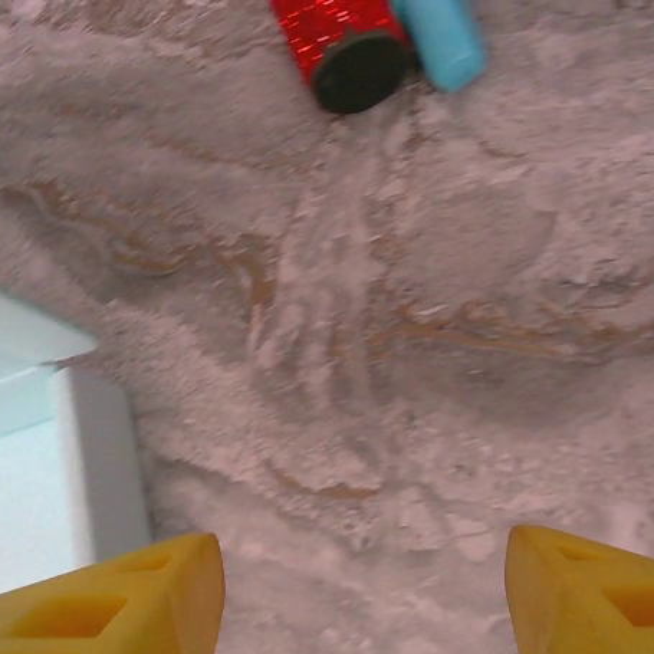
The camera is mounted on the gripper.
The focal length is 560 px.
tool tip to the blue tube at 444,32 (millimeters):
178
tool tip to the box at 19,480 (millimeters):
169
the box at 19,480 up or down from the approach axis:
down
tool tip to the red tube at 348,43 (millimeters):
163
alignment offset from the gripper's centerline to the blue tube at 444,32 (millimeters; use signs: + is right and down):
30, -88
